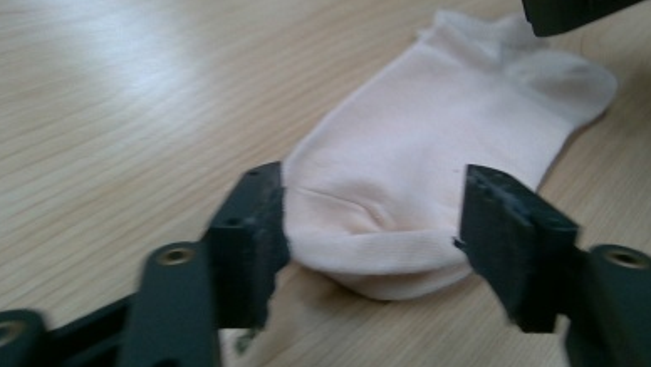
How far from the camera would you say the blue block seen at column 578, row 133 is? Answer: Can't see any blue block.
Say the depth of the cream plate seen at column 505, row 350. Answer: Not in frame.
Compute the norm of the vector from the spot at pixel column 598, row 51 to the spot at pixel column 578, row 158. Answer: 103 millimetres.
How far does the camera sit from the spot at pixel column 213, row 86? Answer: 174 millimetres.
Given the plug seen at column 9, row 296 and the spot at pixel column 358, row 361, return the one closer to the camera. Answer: Not found.
